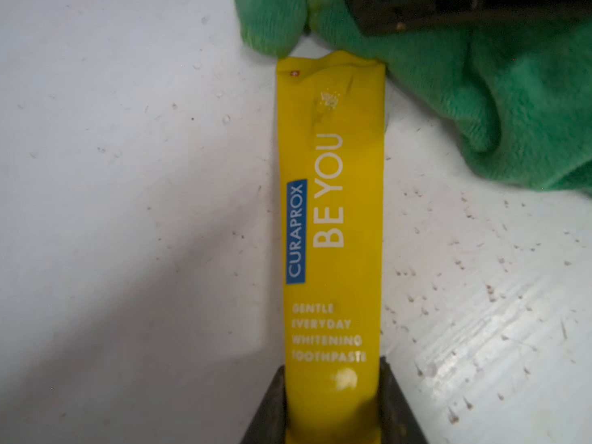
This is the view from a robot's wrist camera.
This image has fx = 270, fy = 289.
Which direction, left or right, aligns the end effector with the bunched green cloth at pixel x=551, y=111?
Right
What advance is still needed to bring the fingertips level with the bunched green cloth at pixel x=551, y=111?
0.7 in
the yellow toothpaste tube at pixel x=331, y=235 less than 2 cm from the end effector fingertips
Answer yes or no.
No
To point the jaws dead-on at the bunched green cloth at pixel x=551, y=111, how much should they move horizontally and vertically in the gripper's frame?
Right: 2.4 in and up: 3.1 in
